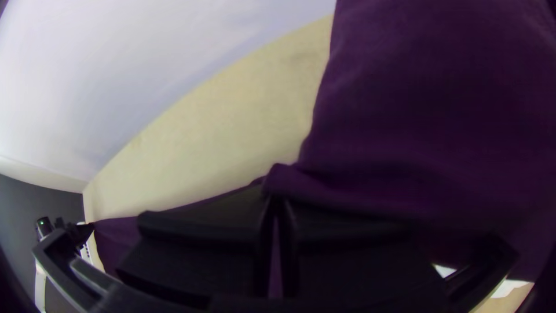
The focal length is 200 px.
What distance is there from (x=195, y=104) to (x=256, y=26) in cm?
18.2

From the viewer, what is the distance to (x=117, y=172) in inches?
11.99

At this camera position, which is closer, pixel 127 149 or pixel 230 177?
pixel 230 177

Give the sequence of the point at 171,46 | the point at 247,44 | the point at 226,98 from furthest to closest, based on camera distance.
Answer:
the point at 247,44 > the point at 171,46 > the point at 226,98

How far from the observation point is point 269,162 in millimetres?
183

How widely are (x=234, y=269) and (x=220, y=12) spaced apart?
0.335 meters

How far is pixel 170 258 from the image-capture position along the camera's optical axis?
0.107 ft

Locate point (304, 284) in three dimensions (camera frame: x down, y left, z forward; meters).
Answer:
(0.029, -0.005, 0.030)

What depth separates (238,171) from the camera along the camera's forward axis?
0.193 meters

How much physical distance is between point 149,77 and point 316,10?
13.84 inches

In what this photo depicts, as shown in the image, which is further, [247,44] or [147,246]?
[247,44]

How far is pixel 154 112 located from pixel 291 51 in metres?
0.404

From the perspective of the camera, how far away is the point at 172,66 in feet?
1.105

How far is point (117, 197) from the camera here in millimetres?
290

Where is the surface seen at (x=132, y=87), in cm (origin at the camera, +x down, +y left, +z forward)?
(-9.9, 31.5, 33.8)

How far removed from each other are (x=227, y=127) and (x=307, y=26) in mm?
148

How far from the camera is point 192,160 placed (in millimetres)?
222

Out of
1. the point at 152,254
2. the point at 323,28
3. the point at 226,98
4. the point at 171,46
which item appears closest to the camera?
the point at 152,254

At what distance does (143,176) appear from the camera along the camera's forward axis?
0.852ft

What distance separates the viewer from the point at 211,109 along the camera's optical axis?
0.228 meters

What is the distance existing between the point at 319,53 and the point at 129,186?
0.367 meters

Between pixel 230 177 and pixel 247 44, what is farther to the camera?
pixel 247 44

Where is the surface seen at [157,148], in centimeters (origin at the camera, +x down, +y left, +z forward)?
(2.2, 18.1, 25.7)
